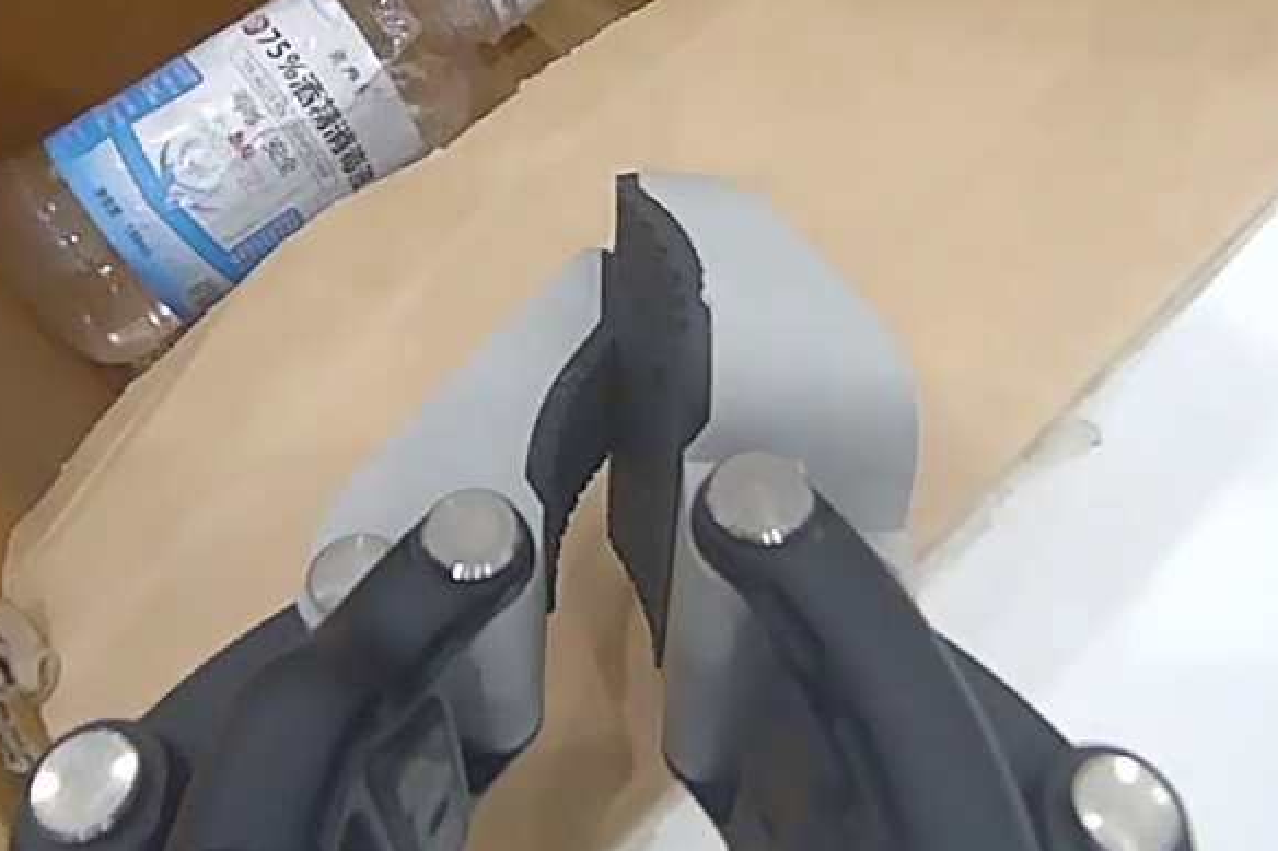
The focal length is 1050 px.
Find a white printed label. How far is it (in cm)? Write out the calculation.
Location: (263, 125)
Endpoints: (110, 237), (370, 47)
Size in pixels = sqrt((370 - 110)**2 + (237 - 47)**2) = 322 px
Real size ~ 8.6 cm
Depth = focal length * real size / size in pixels = 1050 * 8.6 / 322 = 28.0 cm
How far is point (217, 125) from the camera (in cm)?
28.5
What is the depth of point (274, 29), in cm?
30.3
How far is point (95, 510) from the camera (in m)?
0.16
